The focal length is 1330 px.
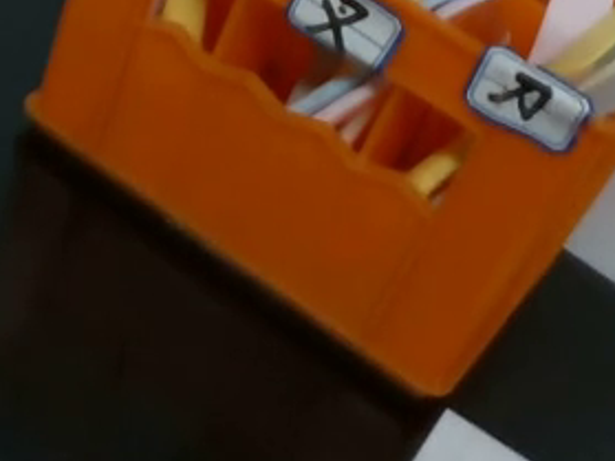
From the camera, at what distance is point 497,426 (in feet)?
1.605

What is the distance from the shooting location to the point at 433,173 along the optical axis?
17.82 inches

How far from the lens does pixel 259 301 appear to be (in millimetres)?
486

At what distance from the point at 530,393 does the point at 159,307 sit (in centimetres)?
14.8

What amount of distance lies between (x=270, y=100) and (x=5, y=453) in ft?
0.489

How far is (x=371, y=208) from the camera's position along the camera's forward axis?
17.96 inches

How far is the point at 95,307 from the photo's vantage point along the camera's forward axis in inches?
17.67

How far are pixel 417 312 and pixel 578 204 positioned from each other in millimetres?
66

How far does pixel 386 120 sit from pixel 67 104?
126 millimetres

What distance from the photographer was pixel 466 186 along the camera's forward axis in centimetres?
43.8

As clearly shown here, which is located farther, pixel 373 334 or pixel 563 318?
pixel 563 318

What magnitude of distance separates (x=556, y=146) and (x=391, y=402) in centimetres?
11.5

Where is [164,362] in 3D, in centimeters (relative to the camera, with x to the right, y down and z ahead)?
(-4.8, 4.4, 44.3)

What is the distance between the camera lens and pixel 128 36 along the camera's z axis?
1.538ft

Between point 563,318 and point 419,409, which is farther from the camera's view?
point 563,318

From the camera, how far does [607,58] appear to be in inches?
17.20

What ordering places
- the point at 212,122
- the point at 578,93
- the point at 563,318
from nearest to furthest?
the point at 578,93
the point at 212,122
the point at 563,318

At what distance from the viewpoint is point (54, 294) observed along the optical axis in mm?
445

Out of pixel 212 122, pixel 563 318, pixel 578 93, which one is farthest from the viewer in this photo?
pixel 563 318

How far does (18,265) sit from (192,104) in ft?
0.273

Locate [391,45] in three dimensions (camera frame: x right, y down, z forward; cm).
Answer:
(2.6, -5.9, 42.4)

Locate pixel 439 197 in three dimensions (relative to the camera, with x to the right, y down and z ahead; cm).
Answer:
(4.5, -1.1, 45.6)
